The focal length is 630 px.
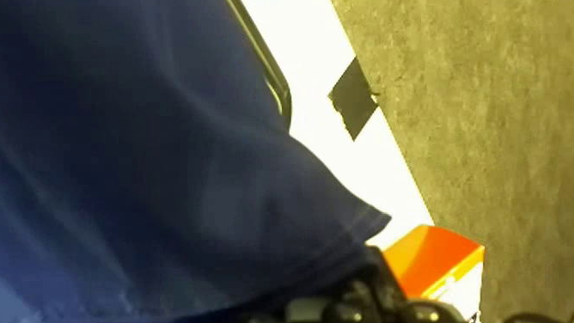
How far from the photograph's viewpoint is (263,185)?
169 mm

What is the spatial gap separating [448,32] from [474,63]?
0.675 feet

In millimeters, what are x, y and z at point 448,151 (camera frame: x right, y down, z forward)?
(522, -29, 2122)

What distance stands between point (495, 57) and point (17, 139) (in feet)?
7.04

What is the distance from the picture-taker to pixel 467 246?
49.1 cm

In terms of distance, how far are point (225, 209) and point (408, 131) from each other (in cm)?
180.0

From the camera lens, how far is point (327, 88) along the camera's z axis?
399 mm

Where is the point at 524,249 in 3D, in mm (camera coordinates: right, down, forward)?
(1026, 387, 2820)

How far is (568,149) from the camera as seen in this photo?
9.319 ft

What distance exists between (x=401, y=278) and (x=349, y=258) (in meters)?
0.33

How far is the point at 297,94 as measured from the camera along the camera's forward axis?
380mm

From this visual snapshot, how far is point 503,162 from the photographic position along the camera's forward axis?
2.43 metres

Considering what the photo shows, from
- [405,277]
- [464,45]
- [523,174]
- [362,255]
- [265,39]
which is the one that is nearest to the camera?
[362,255]

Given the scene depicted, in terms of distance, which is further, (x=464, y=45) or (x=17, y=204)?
(x=464, y=45)

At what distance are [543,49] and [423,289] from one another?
216.7cm

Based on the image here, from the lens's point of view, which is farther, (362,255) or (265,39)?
(265,39)

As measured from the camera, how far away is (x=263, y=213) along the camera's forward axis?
0.17 metres

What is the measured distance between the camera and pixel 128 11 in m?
0.19

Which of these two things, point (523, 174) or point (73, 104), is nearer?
point (73, 104)

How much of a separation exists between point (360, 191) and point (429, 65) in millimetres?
1530

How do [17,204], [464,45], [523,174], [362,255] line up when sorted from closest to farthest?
[362,255]
[17,204]
[464,45]
[523,174]

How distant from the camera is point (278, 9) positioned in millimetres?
350

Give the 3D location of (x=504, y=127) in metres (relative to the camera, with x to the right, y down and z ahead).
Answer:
(0.777, -0.118, 2.363)
